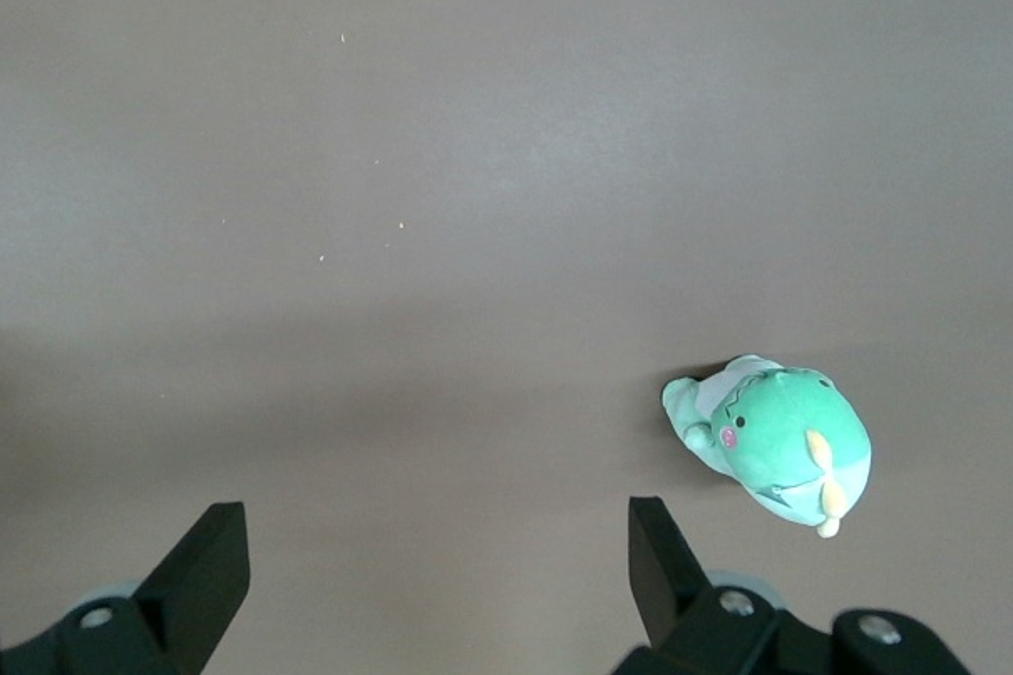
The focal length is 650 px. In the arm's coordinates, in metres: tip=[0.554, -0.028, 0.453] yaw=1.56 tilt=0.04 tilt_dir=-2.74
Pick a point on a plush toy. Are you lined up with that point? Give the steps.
Plush toy: pixel (769, 424)
Where the gripper would land: (472, 300)
Offset right in the picture ≈ 0.210 m
Offset up in the picture ≈ -0.069 m
Picture right, in the arm's axes = (cos(yaw), sin(yaw)) = (cos(1.56), sin(1.56)) = (0.011, 1.000)
Picture up, in the arm's axes = (-sin(yaw), cos(yaw)) = (-1.000, 0.011)
Move = offset right × picture right + offset up × picture up = 0.210 × (0.011, 1.000) + (-0.069) × (-1.000, 0.011) = (0.071, 0.209) m
Goal = tip + move = (0.554, -0.028) + (0.071, 0.209) = (0.625, 0.181) m
Distance to move = √(0.071² + 0.209²) = 0.221 m
Lined up (within 0.02 m)? 0.221 ≥ 0.02, so no
